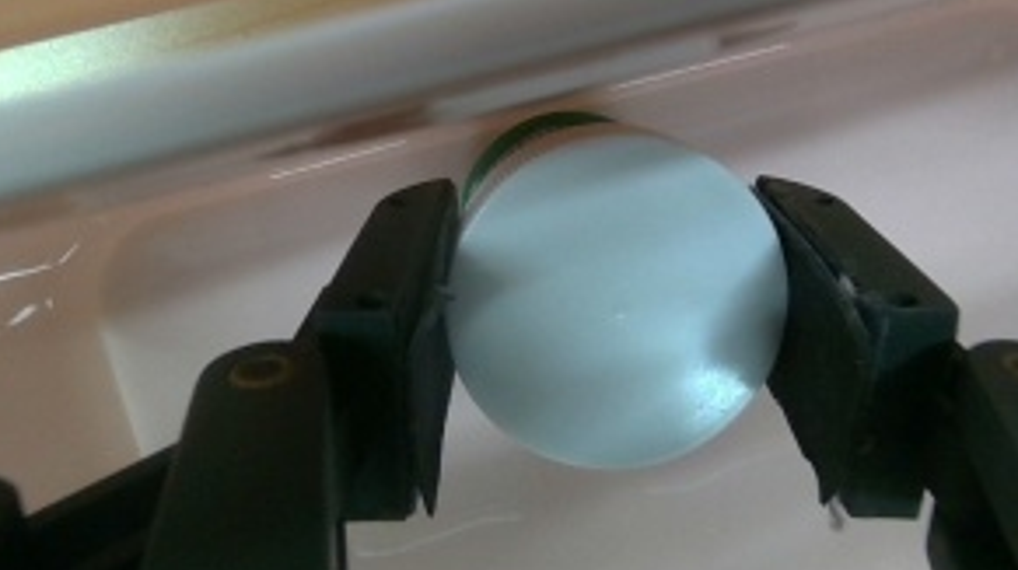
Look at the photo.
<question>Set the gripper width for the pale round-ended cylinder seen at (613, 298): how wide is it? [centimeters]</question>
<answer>Approximately 3.9 cm.</answer>
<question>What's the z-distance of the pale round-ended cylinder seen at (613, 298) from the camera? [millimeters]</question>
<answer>Approximately 88 mm.</answer>
